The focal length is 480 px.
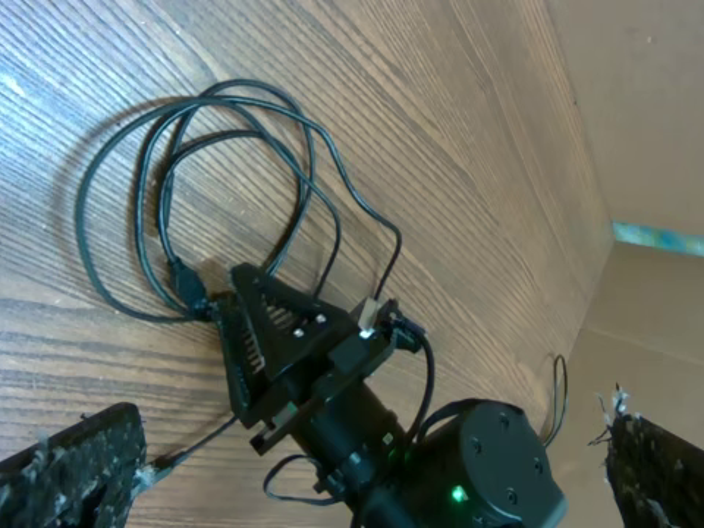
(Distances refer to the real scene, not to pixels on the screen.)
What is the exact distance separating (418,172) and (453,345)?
24.0 centimetres

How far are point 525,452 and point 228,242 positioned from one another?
229 millimetres

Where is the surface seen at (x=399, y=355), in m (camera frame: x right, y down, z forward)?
(0.052, 0.099, 0.513)

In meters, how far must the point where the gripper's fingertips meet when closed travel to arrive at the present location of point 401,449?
0.204

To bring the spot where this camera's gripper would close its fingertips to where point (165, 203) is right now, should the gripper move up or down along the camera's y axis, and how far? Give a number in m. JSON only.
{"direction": "up", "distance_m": 0.071}

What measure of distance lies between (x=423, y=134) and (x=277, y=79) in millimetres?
173

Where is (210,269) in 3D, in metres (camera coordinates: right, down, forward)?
(-0.095, 0.004, 0.330)

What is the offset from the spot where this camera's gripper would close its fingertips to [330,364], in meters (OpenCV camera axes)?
(-0.017, 0.024, 0.180)

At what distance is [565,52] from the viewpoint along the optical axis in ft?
2.070

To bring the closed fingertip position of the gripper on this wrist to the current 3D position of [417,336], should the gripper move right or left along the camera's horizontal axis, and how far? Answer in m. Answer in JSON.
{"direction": "right", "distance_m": 0.045}

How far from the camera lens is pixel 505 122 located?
0.565 metres

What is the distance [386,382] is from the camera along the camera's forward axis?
50.9 cm

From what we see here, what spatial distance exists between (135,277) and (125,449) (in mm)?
225

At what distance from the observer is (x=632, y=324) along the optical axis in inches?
36.26

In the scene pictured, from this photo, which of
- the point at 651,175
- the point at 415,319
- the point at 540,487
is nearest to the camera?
the point at 540,487

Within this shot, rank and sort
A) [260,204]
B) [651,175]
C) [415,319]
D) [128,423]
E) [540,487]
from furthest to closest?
[651,175] → [415,319] → [260,204] → [540,487] → [128,423]

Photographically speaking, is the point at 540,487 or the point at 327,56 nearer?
the point at 540,487

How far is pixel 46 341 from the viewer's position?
270 millimetres

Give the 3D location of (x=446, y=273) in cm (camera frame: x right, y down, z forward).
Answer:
(11.0, 1.1, 54.6)

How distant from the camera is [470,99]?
50.1 centimetres

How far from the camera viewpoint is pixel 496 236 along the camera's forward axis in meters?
0.611

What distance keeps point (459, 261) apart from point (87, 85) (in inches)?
16.36

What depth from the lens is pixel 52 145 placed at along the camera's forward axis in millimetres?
251

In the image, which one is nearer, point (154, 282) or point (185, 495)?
point (154, 282)

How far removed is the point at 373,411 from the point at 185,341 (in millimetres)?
137

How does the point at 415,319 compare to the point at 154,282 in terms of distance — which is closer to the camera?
the point at 154,282

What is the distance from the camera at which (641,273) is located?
953 millimetres
